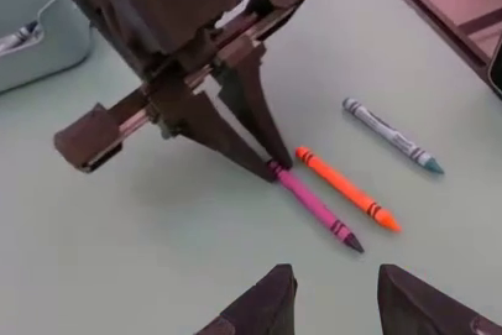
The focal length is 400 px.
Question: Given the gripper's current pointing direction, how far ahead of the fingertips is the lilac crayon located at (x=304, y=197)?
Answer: Around 14.8 centimetres forward.

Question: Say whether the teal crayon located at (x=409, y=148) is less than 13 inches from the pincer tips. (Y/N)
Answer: Y

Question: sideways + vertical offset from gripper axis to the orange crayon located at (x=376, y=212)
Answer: It's 3.6 centimetres to the right and 2.6 centimetres down.

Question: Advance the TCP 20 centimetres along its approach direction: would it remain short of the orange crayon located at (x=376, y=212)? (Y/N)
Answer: N

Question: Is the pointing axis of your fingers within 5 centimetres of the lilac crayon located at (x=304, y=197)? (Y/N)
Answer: Y

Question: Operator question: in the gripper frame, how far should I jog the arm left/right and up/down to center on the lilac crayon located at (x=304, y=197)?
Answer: The in-plane displacement from the gripper axis to the lilac crayon located at (x=304, y=197) amounts to 0.7 centimetres to the left and 2.1 centimetres down.

